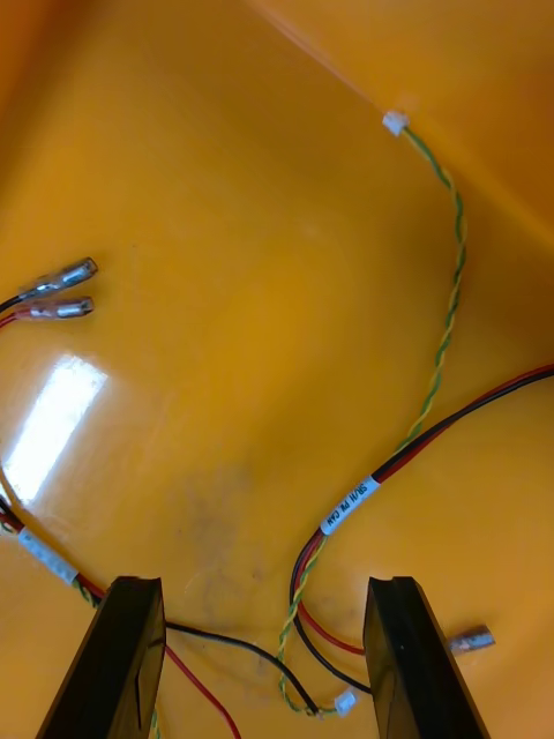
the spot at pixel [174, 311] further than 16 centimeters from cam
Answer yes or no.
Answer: No
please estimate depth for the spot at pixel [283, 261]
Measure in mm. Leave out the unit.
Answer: 126
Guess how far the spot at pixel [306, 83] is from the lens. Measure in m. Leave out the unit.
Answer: 0.115
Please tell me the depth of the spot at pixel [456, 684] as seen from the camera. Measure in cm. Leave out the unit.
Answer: 7.7
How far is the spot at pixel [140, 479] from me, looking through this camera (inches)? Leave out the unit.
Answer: 5.7
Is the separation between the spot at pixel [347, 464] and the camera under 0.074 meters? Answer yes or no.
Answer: No
